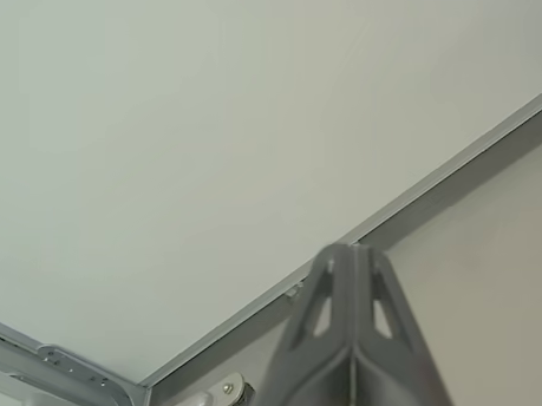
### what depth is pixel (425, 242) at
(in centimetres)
Measured from the camera, pixel (425, 242) is 76.5 cm away.

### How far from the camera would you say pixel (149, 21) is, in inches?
The distance from the camera to pixel (149, 21) is 23.6 in.

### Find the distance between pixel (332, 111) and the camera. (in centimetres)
From where the picture was taken, pixel (332, 111) is about 66.2 cm away.

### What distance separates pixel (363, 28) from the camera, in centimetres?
From where the picture was taken, pixel (363, 28) is about 60.5 cm away.

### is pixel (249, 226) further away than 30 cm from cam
Yes

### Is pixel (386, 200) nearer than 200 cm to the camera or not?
Yes

